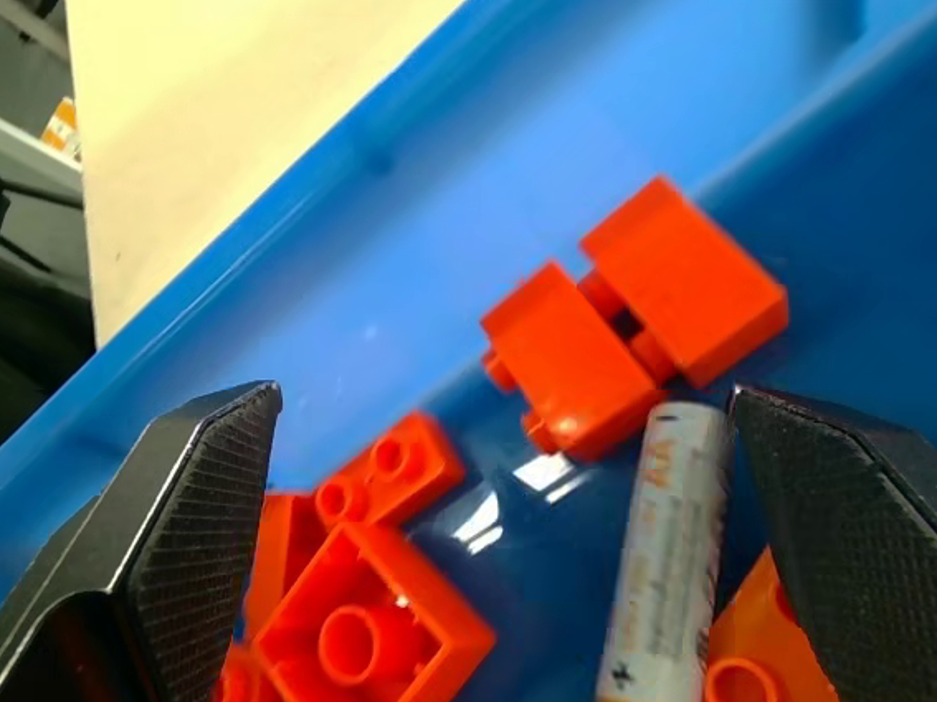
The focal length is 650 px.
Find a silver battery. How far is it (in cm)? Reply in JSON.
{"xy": [655, 659], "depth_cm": 9.6}
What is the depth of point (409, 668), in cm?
11.4
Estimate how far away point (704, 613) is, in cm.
9.8
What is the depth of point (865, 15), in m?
0.113
